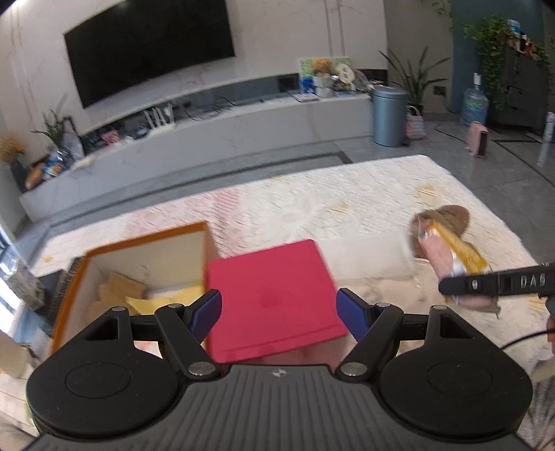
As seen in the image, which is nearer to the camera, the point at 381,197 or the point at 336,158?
the point at 381,197

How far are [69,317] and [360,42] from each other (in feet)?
7.10

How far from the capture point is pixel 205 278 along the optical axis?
0.827 feet

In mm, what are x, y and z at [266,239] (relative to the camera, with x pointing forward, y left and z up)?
(455, 21, -13)

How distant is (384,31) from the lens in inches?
56.12

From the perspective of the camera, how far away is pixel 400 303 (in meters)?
0.32

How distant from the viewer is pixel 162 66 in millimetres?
1335

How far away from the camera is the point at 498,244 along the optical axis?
35.6cm

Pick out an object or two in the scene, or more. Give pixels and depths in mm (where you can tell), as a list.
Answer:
- grey bin (388, 114): 1461 mm
- pink box (274, 298): 221 mm
- remote control (68, 281)
- packet (454, 259)
- orange open box (145, 243): 328 mm

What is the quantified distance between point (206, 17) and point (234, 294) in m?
1.75

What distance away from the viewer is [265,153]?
1.71 meters

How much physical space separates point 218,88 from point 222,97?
0.07m

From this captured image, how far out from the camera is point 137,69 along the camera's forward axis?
1.30 m

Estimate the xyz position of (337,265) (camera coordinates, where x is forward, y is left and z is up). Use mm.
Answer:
(388, -90, -52)

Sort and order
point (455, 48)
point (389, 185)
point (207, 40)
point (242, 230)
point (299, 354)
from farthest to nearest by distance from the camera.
1. point (455, 48)
2. point (207, 40)
3. point (389, 185)
4. point (242, 230)
5. point (299, 354)

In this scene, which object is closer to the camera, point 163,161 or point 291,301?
point 291,301

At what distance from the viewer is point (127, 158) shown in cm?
155.8

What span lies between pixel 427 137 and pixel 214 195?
180.6 centimetres
